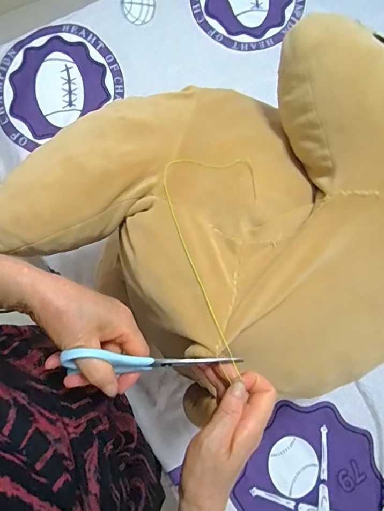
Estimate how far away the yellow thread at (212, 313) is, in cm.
37.7
